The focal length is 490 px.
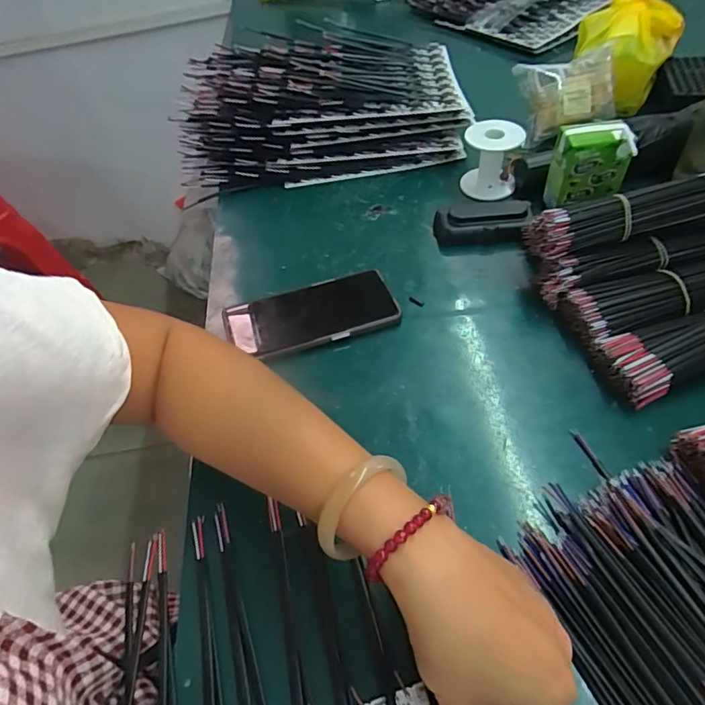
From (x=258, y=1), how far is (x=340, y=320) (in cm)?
97.9

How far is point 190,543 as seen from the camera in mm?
342

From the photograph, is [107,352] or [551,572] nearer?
[107,352]

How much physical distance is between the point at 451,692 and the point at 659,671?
5.26 inches

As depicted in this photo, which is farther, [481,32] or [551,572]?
[481,32]

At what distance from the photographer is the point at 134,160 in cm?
145.9

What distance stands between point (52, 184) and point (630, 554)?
1.698 m

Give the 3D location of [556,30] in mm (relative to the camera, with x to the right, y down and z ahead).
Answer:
(322, -506, 773)

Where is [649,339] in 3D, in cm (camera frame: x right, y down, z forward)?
(24.1, -1.1, 39.9)

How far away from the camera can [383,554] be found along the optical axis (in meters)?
0.226

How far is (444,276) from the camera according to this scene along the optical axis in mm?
509

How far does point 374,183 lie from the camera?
0.620 m

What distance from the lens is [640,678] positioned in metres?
0.275

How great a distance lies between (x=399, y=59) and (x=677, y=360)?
0.534 meters

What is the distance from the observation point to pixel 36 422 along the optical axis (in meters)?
0.248

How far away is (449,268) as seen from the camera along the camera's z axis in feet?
1.697

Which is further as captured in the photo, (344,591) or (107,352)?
(344,591)

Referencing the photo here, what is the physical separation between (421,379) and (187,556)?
0.226 m

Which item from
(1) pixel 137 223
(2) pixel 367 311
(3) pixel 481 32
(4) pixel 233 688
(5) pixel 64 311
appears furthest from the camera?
(1) pixel 137 223

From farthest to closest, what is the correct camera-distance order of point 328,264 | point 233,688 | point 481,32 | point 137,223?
point 137,223
point 481,32
point 328,264
point 233,688

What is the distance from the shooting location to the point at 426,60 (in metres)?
0.675

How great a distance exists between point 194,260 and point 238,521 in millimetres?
1156

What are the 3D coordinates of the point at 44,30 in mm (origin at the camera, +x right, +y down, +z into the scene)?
(-745, -779, 1189)
